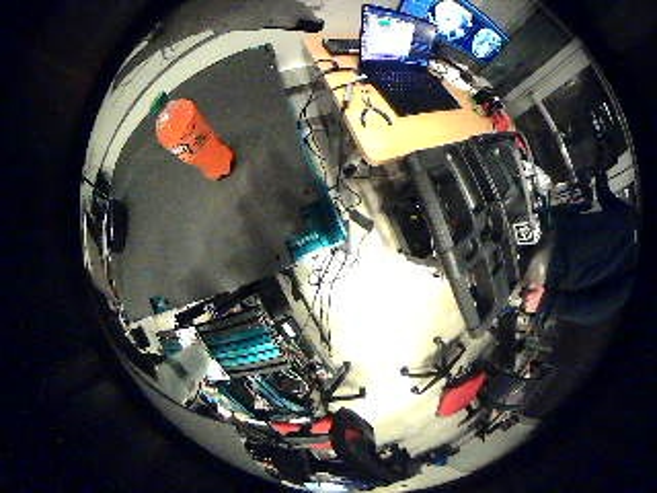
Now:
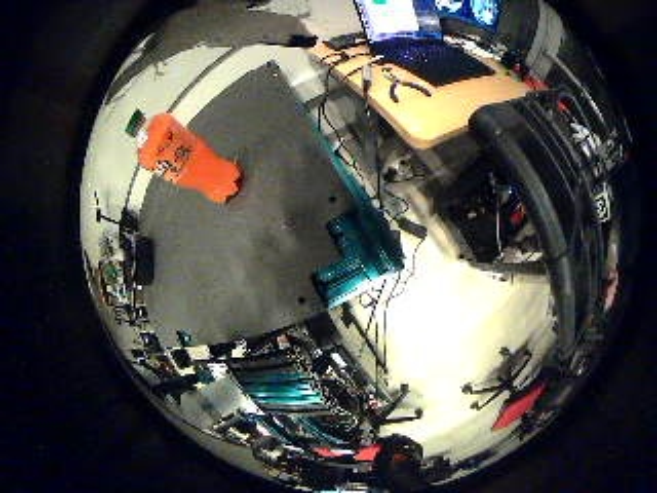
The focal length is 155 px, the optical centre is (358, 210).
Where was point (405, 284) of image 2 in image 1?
[350, 268]
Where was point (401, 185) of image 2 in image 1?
[358, 181]
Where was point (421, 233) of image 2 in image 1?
[369, 225]
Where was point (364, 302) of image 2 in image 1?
[312, 281]
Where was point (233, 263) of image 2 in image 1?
[223, 230]
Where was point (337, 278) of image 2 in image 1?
[302, 244]
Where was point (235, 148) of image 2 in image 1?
[227, 132]
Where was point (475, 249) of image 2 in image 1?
[411, 245]
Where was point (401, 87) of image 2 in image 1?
[371, 112]
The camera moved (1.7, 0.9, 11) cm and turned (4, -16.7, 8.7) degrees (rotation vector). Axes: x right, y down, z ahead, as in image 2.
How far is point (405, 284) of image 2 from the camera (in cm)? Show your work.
Same point in image 1: (350, 268)
Lens distortion: too large to triangulate
Estimated depth ≈ 90.8 cm
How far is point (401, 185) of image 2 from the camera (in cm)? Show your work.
Same point in image 1: (358, 181)
Lens distortion: small
Without the rotation = (358, 181) rotated by (-4, 16.7, -8.7) degrees = (400, 188)
Shift in y = 188 - 185 = 3 px, too small to triangulate
Estimated depth ≈ 113.0 cm
